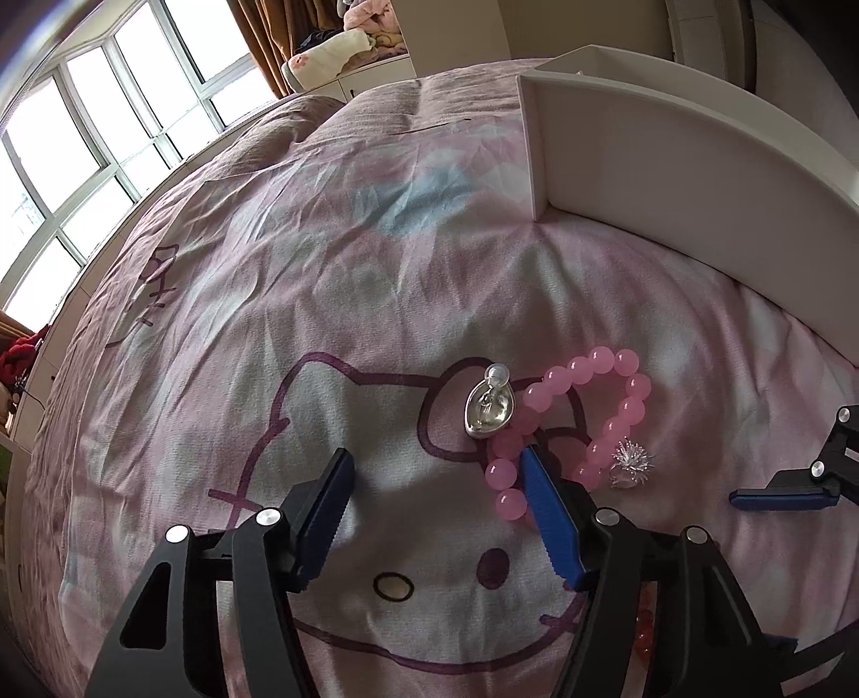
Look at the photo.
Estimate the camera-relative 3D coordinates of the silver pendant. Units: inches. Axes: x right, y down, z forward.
(0.8, 0.6, 4.9)
